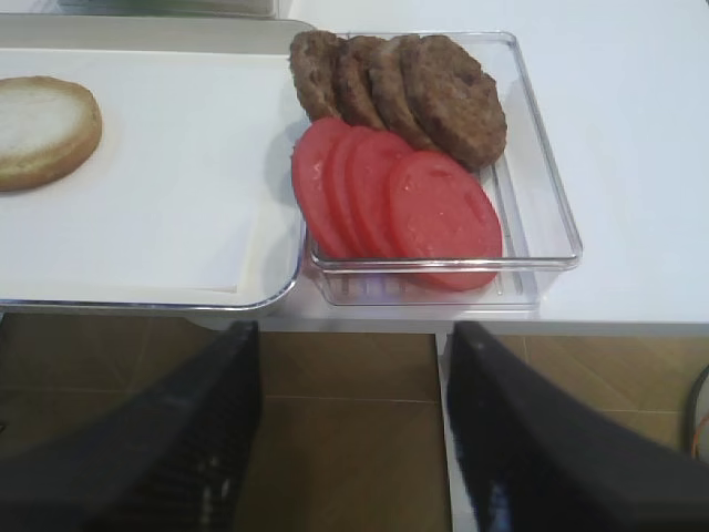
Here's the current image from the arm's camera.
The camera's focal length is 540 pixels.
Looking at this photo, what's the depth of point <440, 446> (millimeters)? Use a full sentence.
From where the picture was taken, point <440, 446> is about 1068 mm away.
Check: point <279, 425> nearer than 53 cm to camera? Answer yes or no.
no
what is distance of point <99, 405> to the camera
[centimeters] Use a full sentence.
The camera sees point <99, 405> at a depth of 109.7 cm.
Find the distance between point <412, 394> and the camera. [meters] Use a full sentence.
The range from the camera to point <412, 394> is 1.127 m.
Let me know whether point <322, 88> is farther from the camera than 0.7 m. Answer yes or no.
no
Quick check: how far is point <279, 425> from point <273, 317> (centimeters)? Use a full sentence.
Going straight from point <279, 425> to point <273, 317> covers 86.8 cm.
